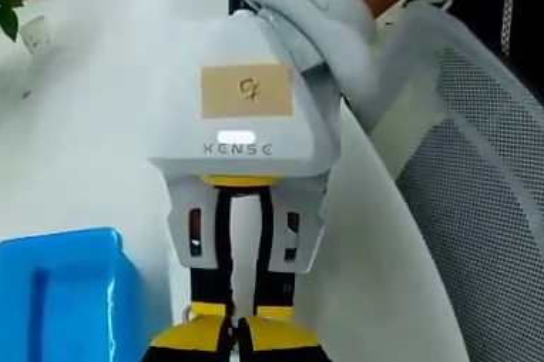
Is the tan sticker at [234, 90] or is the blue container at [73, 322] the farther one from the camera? blue container
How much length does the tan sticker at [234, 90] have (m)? 0.025
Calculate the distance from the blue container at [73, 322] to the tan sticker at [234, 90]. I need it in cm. 22.7
